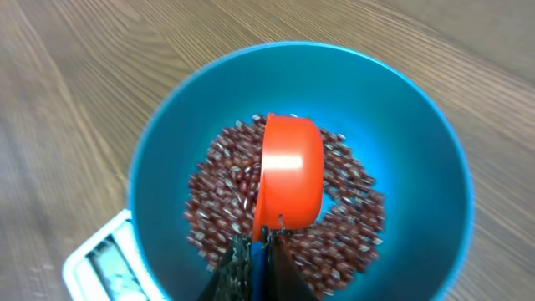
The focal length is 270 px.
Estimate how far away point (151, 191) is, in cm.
14.9
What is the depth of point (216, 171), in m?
0.184
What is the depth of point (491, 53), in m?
0.290
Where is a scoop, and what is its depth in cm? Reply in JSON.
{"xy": [290, 189], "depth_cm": 12.4}
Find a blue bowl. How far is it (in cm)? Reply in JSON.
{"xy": [316, 80], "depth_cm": 19.0}
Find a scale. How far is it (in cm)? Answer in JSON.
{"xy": [106, 275], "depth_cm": 19.7}
